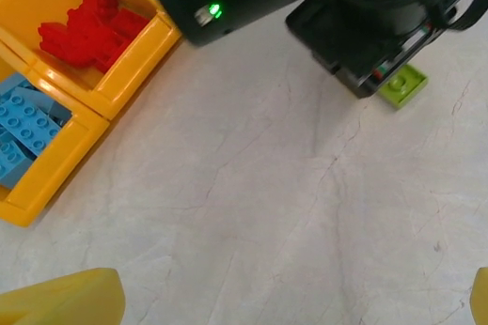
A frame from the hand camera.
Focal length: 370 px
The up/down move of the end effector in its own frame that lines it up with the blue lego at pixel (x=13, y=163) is 3.4 in down.
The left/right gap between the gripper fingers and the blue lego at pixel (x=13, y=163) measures 10.0 in left.
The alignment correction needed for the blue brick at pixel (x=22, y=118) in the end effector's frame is 9.9 in left and 2.0 in down.
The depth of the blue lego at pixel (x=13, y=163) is 13.1 in.
